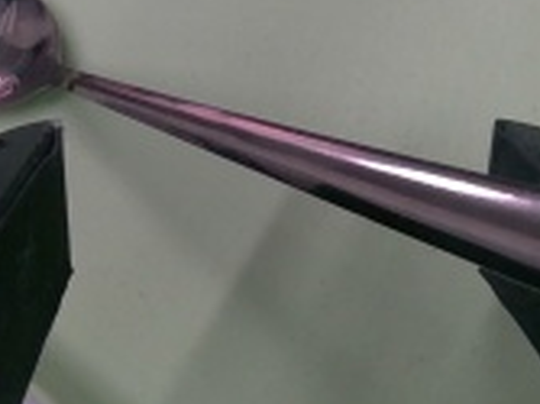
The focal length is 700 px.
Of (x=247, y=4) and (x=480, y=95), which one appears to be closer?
(x=480, y=95)

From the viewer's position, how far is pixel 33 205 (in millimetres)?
88

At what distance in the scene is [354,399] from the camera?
0.431 feet

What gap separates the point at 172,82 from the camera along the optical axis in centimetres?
16.0

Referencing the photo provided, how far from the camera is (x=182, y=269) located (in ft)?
0.482

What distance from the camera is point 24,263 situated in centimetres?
8.4

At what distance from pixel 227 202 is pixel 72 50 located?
61 millimetres

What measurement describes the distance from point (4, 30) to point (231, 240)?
0.080m

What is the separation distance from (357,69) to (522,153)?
0.060 metres

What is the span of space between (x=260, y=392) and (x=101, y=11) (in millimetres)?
100

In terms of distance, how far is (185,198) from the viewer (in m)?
0.151

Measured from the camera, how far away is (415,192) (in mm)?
73

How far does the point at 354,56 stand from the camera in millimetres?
148

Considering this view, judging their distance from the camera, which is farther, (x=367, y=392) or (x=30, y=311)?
(x=367, y=392)

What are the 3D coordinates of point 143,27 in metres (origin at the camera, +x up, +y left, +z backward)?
(0.043, 0.031, -0.167)

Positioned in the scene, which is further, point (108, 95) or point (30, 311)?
point (108, 95)

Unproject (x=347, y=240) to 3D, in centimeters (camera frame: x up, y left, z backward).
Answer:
(-0.7, -1.5, -13.9)
